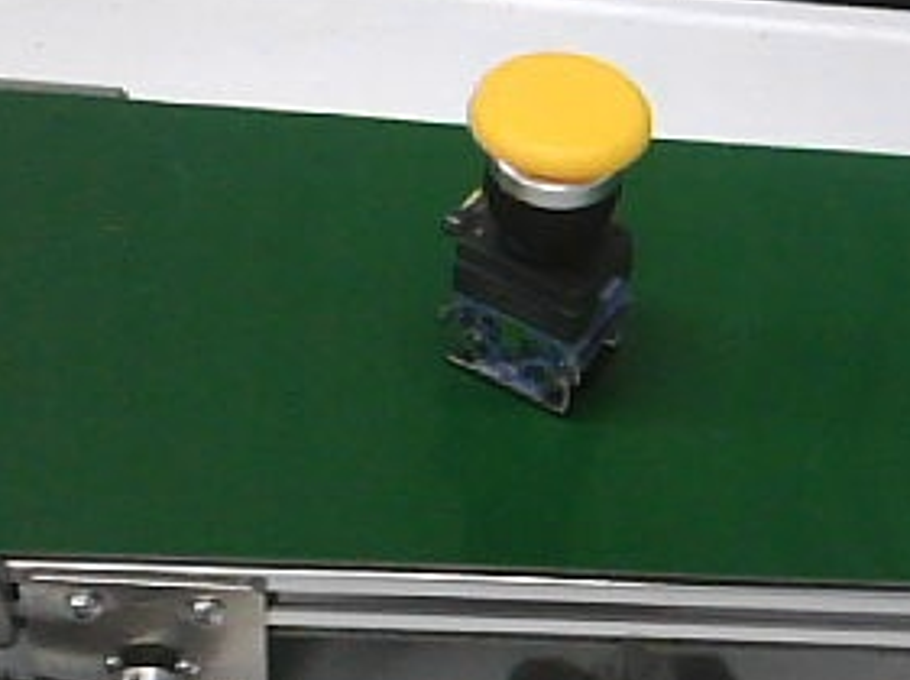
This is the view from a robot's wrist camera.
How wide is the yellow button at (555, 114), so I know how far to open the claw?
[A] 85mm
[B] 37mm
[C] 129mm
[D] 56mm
B
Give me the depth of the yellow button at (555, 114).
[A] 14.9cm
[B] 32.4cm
B
